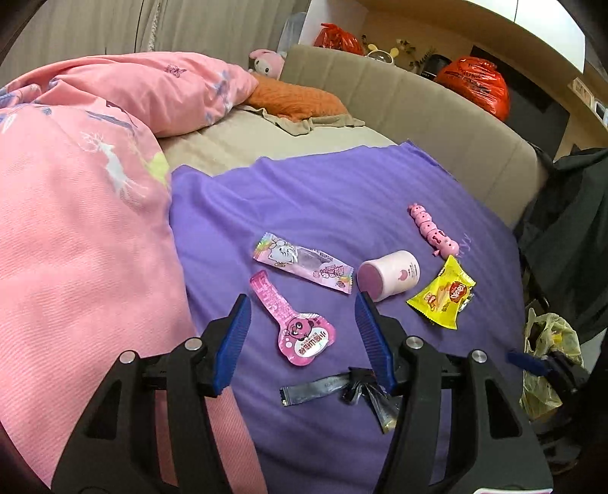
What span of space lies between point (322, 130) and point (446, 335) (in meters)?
0.676

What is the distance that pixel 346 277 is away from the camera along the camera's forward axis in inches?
10.54

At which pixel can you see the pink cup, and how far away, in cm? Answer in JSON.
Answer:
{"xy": [388, 276], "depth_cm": 24.6}

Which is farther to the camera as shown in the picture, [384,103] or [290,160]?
[384,103]

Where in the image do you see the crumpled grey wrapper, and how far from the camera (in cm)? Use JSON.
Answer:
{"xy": [342, 388], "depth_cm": 16.8}

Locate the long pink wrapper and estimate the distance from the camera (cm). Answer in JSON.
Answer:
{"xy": [300, 262], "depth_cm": 25.1}

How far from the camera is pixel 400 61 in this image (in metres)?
1.065

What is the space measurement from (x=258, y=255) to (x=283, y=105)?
61.4cm

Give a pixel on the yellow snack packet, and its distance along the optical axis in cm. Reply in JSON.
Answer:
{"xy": [443, 293], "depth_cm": 27.2}

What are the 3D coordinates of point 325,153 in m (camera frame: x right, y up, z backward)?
(0.059, 0.219, -0.544)

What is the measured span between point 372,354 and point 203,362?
65 mm

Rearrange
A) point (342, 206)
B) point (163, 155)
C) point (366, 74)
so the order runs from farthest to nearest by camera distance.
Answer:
point (366, 74), point (342, 206), point (163, 155)

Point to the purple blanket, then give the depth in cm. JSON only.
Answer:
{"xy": [323, 198], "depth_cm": 37.8}

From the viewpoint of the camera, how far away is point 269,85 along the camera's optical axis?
724 millimetres

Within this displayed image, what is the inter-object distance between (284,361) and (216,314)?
7.3cm

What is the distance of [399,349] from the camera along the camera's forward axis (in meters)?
0.072

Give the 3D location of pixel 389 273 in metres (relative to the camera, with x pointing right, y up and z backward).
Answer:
(0.099, -0.035, -0.248)

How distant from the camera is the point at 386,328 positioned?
8.4 cm

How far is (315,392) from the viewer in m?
0.164

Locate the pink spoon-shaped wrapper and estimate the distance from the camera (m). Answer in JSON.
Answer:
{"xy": [296, 327], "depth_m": 0.198}

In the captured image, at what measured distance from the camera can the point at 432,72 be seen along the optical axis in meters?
0.927

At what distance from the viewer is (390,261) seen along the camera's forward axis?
10.28 inches

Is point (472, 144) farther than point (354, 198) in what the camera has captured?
Yes
